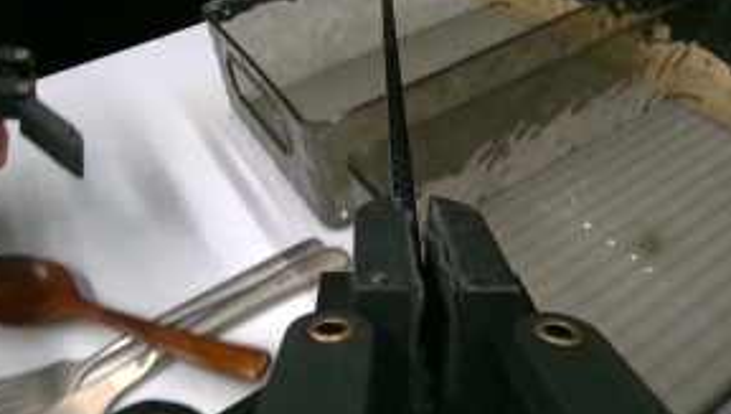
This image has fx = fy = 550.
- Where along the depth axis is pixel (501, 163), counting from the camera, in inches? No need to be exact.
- about 12 in
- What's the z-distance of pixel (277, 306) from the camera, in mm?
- about 278 mm
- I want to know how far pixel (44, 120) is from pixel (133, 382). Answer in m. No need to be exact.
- about 0.13 m
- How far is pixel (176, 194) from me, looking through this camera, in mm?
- about 344 mm
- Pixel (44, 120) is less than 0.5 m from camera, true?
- yes
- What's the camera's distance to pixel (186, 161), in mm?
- about 366 mm
